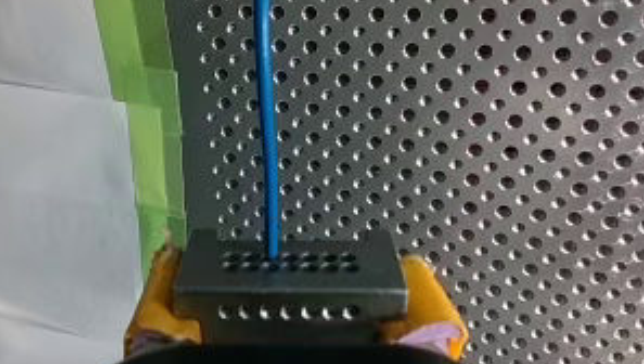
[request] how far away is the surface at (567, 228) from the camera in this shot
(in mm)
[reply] about 409 millimeters
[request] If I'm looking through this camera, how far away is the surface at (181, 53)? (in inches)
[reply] about 16.4 inches
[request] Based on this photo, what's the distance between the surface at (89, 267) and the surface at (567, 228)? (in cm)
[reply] about 36.8 centimeters
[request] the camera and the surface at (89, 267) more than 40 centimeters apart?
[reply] yes
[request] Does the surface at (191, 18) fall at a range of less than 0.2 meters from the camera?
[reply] no
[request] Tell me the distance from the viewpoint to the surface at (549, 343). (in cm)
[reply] about 45.6 centimeters
